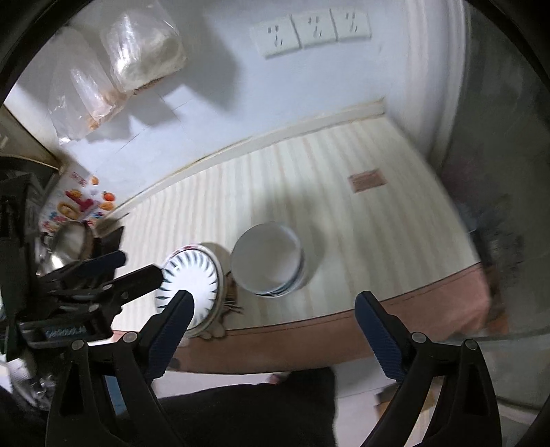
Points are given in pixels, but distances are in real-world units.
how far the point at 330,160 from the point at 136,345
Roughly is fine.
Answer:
approximately 50 centimetres
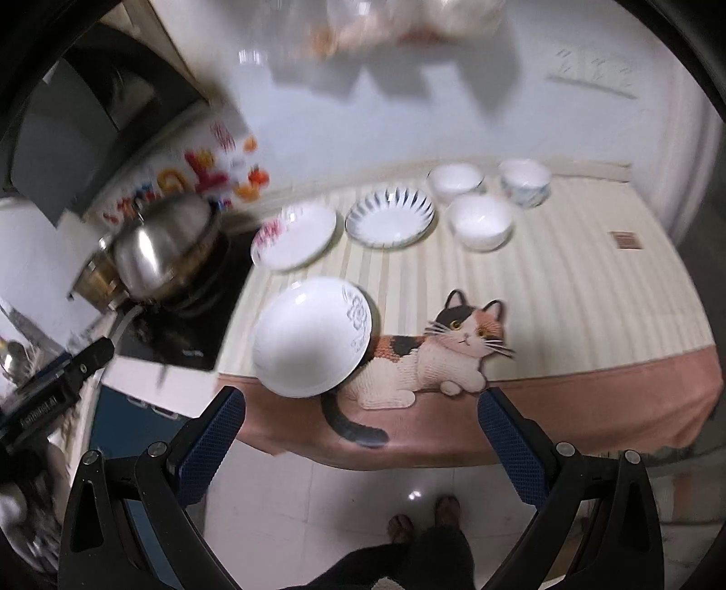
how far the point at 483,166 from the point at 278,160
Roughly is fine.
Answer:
approximately 48 centimetres
